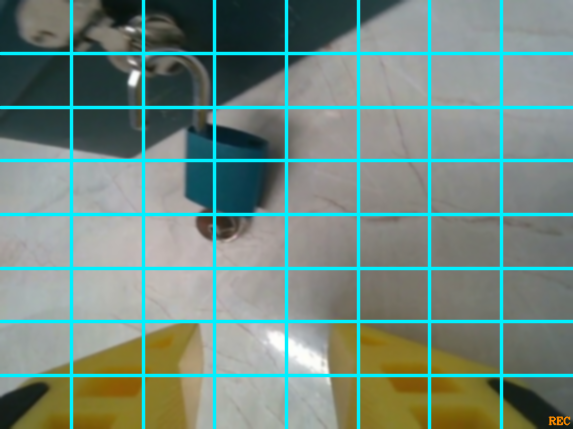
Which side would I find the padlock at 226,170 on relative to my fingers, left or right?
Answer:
left
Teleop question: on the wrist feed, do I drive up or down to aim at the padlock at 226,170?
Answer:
up
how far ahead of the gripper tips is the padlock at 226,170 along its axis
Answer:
1.3 inches
